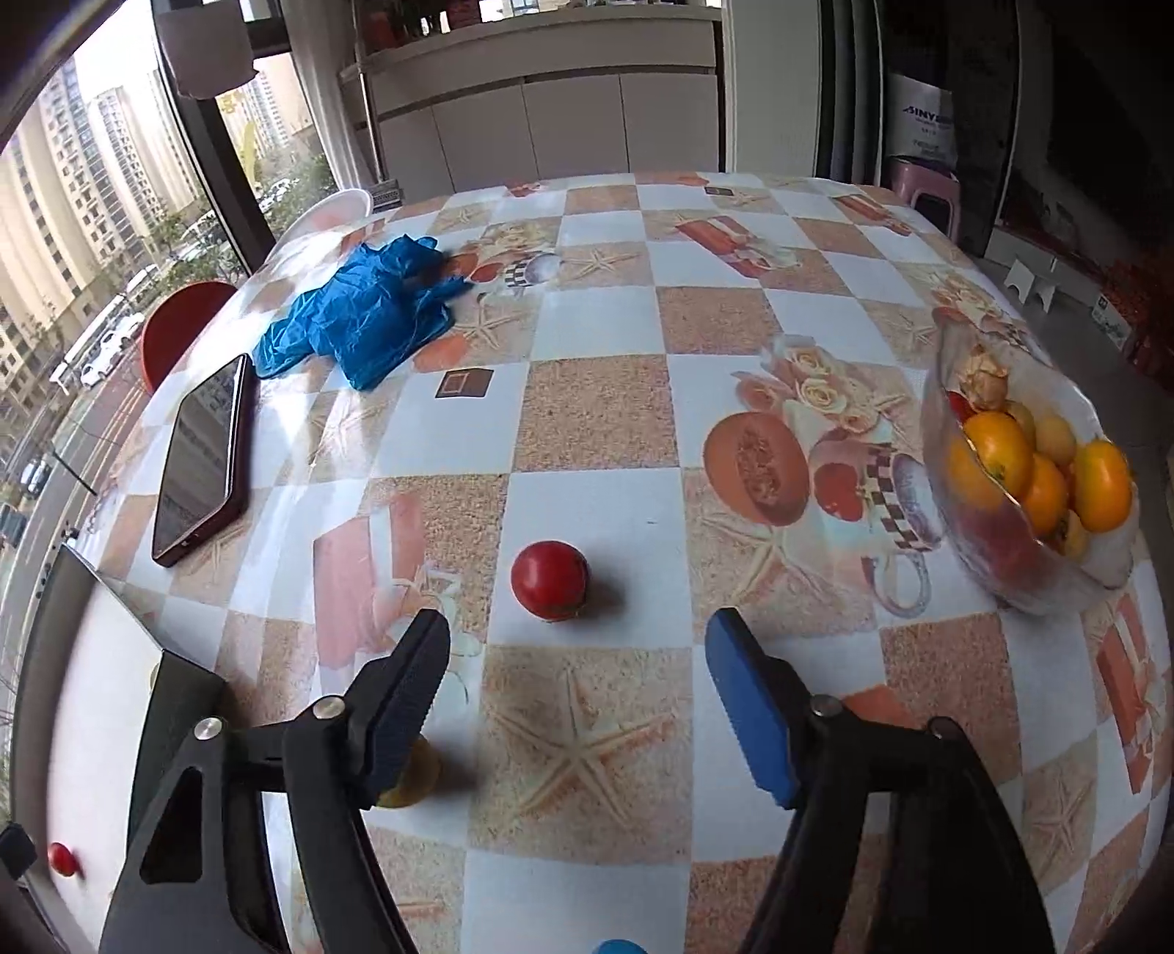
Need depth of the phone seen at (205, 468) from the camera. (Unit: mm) approx. 195 mm
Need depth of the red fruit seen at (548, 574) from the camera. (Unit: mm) approx. 126 mm
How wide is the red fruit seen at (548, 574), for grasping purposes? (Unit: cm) approx. 2.3 cm
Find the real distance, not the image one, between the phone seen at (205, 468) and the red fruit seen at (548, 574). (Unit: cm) approx. 22.0 cm
